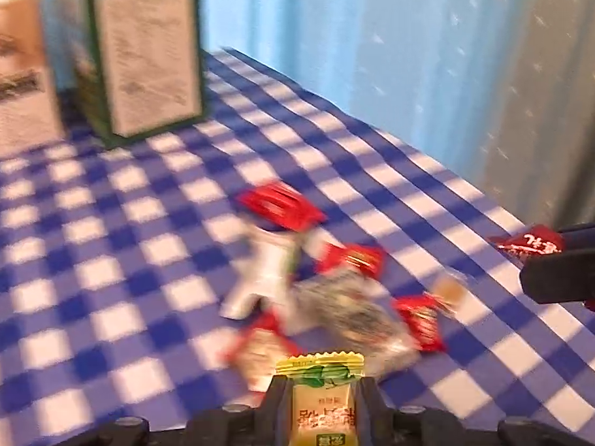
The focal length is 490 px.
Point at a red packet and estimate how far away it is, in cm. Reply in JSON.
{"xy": [366, 258], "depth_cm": 35.9}
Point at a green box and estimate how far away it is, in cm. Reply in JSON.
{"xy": [130, 13], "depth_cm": 39.5}
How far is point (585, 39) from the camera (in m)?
0.936
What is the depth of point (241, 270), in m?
0.364
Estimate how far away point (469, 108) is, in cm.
106.7
